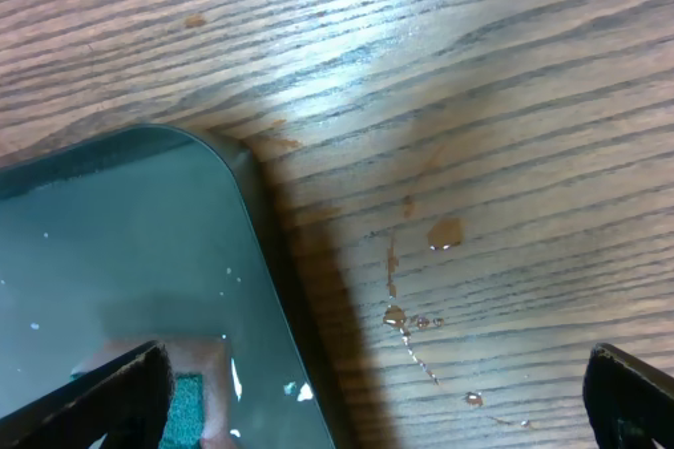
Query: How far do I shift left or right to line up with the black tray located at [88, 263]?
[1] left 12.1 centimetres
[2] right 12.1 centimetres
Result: [1]
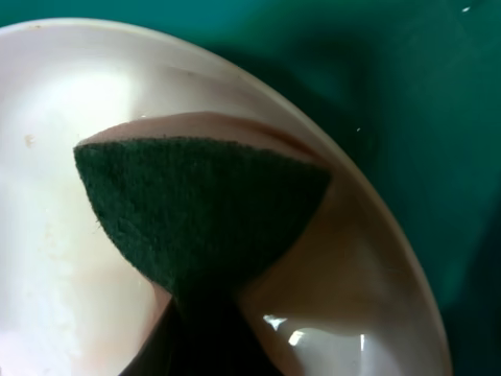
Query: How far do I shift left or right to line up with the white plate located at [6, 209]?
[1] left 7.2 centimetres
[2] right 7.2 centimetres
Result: [1]
